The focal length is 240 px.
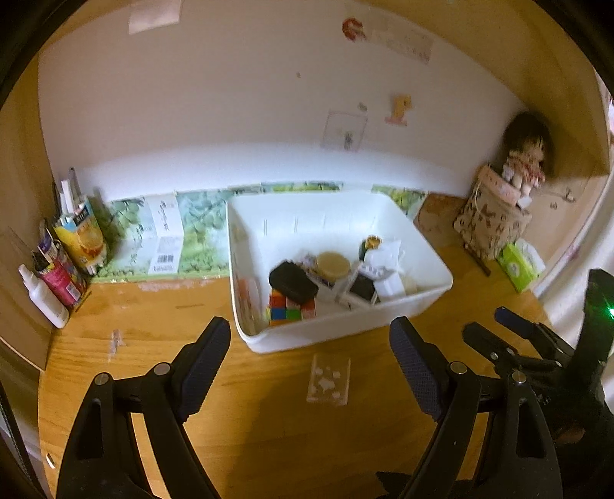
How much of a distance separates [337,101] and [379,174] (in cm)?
17.3

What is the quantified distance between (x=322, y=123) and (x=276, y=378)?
38.1 centimetres

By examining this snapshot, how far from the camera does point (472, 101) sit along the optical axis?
0.326 m

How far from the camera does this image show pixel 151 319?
292mm

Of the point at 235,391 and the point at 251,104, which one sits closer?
the point at 235,391

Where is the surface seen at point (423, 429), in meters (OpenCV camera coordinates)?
(0.160, 0.238, 0.230)

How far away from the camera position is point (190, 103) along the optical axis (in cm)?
25.8

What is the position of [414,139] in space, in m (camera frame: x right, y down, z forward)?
(0.210, -0.229, 0.387)

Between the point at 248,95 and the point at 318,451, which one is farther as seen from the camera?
the point at 248,95

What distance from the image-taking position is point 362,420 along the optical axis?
0.792ft

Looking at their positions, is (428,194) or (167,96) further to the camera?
(428,194)

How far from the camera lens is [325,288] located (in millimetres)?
341

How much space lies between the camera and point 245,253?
0.408 m

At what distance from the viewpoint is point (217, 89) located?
0.256 m

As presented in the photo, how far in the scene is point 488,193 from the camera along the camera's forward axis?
44.5cm

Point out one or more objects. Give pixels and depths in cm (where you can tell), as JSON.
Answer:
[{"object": "white bin", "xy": [430, 296], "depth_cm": 30.5}, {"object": "round yellow tin", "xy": [333, 265], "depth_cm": 35.3}, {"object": "colourful puzzle cube", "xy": [292, 313], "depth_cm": 27.7}, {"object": "white bottle", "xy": [44, 298]}, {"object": "black charger", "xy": [294, 282], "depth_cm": 28.3}, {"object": "juice carton", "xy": [83, 238]}]

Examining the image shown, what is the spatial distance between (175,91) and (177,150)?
0.323 feet

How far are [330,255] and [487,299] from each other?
397mm
